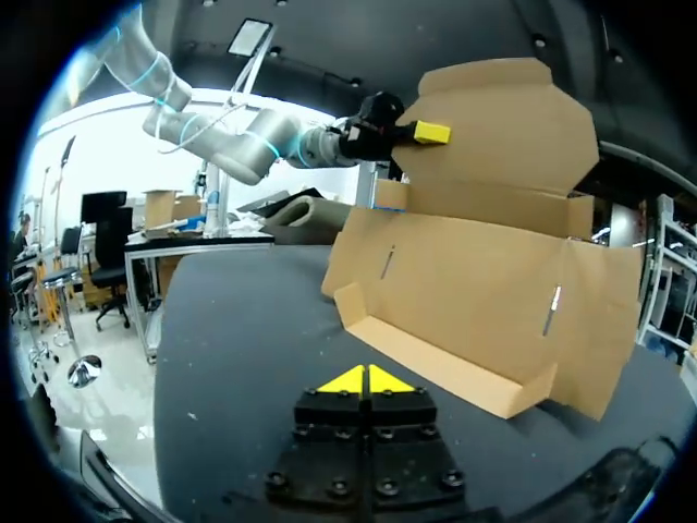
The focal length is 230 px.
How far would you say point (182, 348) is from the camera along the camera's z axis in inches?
6.11

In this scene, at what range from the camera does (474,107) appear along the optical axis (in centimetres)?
18.8

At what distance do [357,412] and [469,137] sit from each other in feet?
0.894

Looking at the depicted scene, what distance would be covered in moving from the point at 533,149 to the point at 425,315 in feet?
0.690

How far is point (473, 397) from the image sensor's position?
0.152 metres

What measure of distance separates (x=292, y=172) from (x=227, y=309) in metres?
3.281

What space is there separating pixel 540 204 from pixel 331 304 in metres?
0.288

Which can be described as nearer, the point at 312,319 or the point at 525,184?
the point at 525,184

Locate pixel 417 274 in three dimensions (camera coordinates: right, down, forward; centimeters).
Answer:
(5.9, -0.6, 24.8)

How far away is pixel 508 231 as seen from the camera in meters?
0.183

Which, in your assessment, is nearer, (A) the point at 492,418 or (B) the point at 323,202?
(A) the point at 492,418

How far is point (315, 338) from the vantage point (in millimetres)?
225

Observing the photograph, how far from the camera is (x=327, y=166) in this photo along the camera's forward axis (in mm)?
408

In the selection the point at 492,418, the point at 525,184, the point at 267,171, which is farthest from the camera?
the point at 267,171

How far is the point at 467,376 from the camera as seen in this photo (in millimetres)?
175

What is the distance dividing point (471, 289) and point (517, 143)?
0.529ft

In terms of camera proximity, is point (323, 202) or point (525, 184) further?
point (323, 202)

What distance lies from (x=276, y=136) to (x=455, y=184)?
335 mm

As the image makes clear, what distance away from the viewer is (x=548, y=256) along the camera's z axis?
150 mm

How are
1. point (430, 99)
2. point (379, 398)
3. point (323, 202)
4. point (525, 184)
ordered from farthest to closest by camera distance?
point (323, 202) > point (430, 99) > point (525, 184) > point (379, 398)

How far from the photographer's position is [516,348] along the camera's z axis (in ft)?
0.529

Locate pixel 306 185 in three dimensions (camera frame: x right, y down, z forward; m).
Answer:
(-0.873, -1.424, 3.206)

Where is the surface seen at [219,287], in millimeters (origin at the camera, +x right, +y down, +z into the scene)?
(-235, 13, 318)
